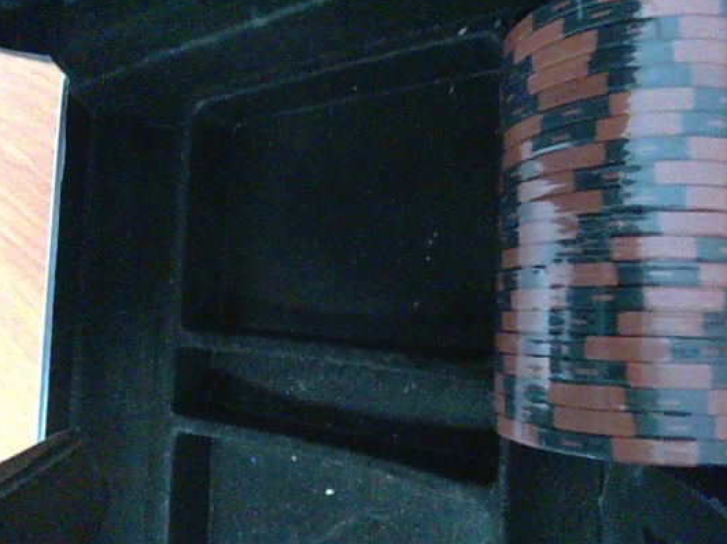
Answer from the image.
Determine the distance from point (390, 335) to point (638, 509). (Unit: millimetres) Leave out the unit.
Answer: 62
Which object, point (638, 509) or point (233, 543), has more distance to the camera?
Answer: point (233, 543)
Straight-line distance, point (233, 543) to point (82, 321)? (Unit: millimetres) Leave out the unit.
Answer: 90
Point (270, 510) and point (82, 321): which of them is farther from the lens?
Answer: point (82, 321)
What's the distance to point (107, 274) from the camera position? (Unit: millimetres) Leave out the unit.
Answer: 183
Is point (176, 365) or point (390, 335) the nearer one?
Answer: point (390, 335)
